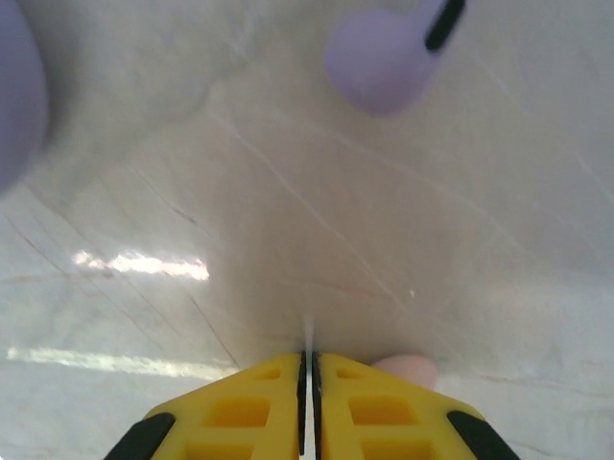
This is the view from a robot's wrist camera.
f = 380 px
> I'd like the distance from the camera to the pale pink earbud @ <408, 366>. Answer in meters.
about 0.090 meters
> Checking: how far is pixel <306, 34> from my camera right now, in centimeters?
about 6.1 centimeters
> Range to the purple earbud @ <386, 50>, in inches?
about 2.0 inches
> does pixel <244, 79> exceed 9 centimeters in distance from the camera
no
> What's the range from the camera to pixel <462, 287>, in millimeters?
about 82 millimeters
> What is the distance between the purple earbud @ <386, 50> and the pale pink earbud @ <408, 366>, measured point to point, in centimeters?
about 7.1 centimeters
